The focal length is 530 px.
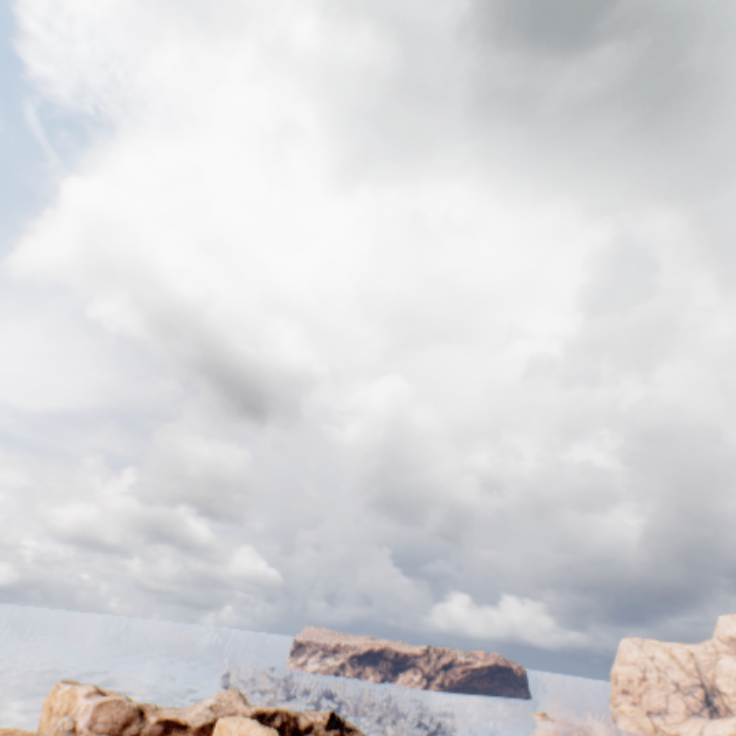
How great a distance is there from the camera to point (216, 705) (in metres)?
64.1

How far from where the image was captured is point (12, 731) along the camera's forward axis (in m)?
51.0

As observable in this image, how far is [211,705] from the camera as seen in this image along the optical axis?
2521 inches

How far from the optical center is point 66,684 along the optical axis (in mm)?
63335

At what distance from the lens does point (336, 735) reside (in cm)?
6877

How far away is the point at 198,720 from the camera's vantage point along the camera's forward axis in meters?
57.9

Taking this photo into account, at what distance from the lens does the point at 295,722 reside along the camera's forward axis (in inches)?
2611

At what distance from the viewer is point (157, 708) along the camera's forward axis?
223 feet
